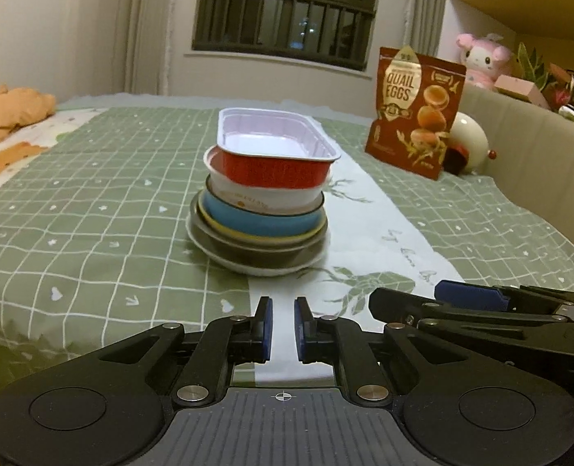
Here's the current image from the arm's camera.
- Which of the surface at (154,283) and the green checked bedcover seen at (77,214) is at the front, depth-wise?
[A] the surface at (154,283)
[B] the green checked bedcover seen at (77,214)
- [A] the surface at (154,283)
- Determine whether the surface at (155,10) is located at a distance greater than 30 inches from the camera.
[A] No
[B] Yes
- [B] Yes
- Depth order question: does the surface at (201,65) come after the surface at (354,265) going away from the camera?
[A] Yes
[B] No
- [A] Yes
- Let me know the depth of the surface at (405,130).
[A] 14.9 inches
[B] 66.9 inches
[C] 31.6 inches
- [C] 31.6 inches
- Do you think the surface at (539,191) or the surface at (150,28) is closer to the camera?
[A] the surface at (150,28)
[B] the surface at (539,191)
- [B] the surface at (539,191)
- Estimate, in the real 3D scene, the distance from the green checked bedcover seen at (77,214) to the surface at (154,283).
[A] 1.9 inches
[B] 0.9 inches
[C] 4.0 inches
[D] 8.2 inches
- [D] 8.2 inches
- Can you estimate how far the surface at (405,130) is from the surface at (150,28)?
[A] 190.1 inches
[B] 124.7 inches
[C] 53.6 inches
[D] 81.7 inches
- [D] 81.7 inches
